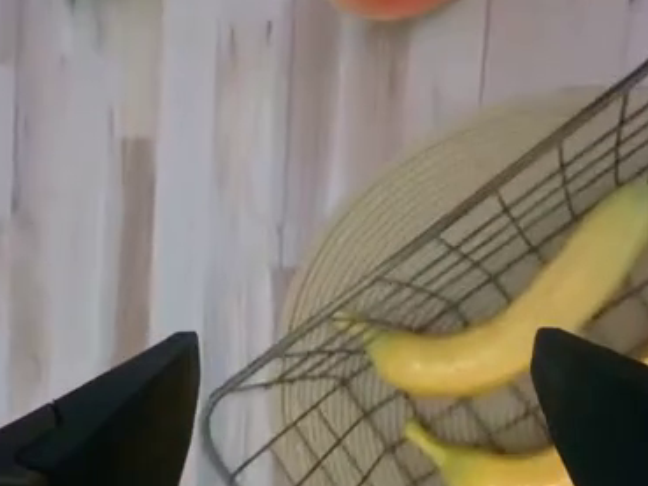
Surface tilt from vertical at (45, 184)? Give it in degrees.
roughly 90°
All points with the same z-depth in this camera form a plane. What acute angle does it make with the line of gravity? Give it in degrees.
roughly 73°
